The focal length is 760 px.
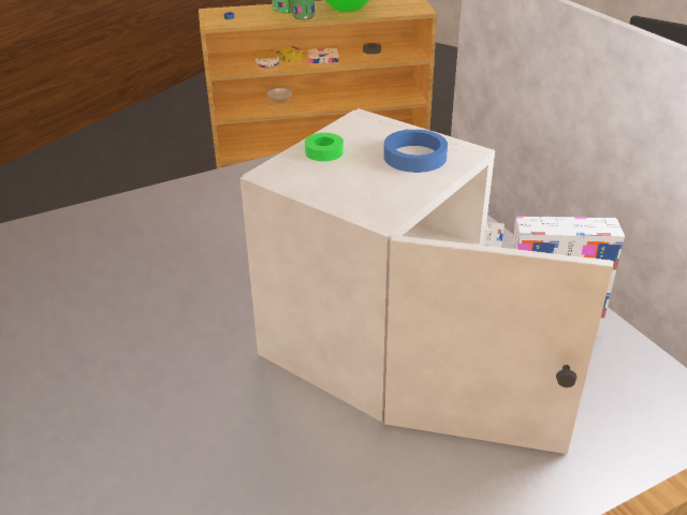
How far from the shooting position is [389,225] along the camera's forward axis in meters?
1.03

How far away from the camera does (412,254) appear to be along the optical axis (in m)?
1.01

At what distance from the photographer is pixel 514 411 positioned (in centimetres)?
113.2

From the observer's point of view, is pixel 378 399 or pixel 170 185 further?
pixel 170 185

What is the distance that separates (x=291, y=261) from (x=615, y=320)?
0.65 m

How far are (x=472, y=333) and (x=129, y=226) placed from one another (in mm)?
920

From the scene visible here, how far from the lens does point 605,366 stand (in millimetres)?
1316

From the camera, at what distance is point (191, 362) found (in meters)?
1.33

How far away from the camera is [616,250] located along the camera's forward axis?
1268 mm

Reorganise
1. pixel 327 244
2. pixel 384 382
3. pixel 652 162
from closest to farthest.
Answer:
pixel 327 244, pixel 384 382, pixel 652 162

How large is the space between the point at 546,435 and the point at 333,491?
33.0cm

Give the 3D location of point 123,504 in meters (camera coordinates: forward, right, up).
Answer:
(1.096, -0.315, -0.355)

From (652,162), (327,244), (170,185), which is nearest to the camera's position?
(327,244)

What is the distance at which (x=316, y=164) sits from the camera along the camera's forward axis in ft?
3.85

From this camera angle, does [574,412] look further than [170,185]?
No

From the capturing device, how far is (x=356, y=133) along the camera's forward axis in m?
1.26

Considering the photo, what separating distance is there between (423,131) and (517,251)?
1.030 feet

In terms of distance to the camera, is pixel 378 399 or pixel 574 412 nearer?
pixel 574 412

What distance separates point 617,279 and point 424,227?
67.4 centimetres

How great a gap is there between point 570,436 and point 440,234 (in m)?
0.39

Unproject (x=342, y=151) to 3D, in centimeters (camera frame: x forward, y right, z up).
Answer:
(119.7, -0.1, 16.6)

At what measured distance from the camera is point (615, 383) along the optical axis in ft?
4.21

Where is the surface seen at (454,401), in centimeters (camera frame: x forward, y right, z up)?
(114.9, 16.7, -21.7)
